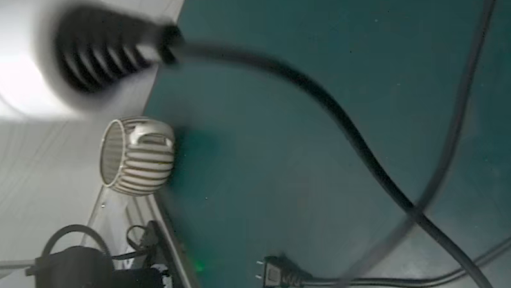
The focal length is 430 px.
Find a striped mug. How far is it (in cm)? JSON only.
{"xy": [139, 139], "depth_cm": 56.7}
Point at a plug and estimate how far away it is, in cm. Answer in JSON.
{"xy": [280, 273], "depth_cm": 41.0}
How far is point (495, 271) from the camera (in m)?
0.272
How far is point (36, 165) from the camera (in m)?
0.724
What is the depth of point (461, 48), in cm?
31.5
